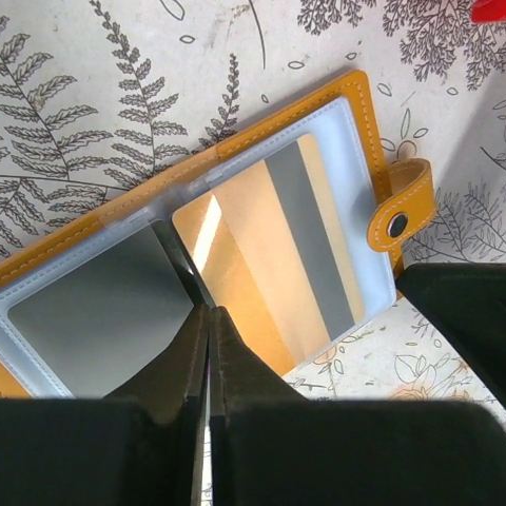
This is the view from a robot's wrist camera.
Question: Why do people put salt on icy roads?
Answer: Salt lowers the freezing point of water, which helps the ice melt.

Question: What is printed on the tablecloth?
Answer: It has dark line drawings of ferns, leaves and other plants on a pale background.

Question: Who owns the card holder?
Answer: I can't tell from the photo who owns it.

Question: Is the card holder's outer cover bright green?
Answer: No, the holder's outer cover is a mustard or tan colour.

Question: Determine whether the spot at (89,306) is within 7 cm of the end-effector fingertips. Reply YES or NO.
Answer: YES.

